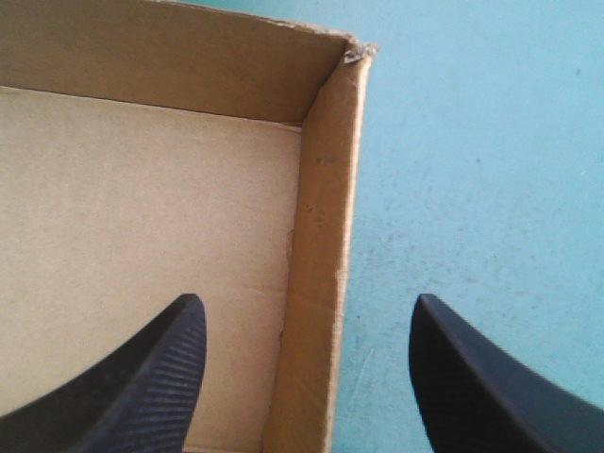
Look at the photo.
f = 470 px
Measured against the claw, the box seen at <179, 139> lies left.
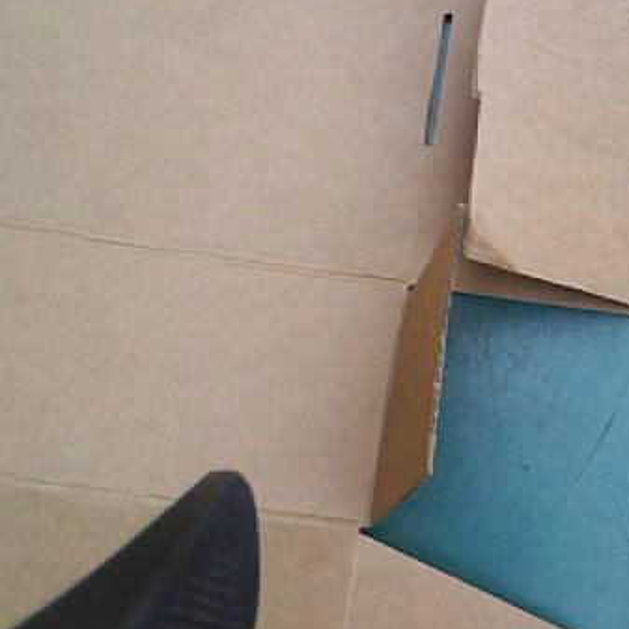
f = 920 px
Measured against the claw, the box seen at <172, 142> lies left.
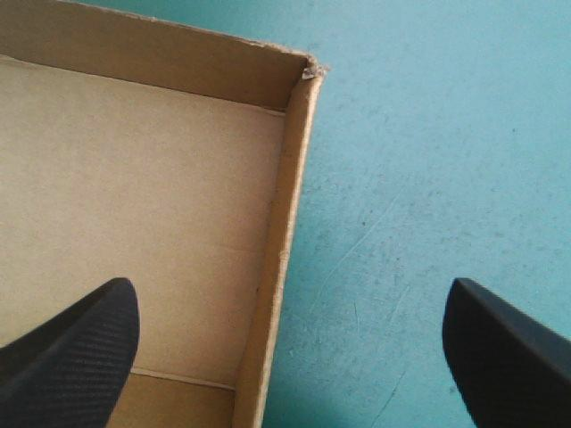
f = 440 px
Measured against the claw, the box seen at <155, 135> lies left.
